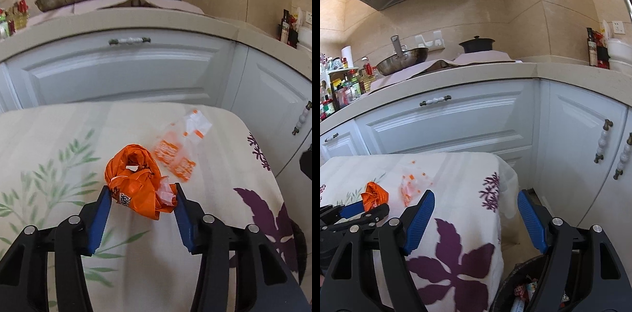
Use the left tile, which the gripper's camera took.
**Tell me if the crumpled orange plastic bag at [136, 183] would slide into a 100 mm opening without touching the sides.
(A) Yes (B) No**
A

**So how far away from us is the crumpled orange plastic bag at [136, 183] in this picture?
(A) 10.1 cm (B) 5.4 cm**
A

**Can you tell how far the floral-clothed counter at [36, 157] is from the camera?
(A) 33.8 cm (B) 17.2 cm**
B

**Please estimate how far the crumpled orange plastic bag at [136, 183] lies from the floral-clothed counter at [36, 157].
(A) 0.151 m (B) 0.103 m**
A

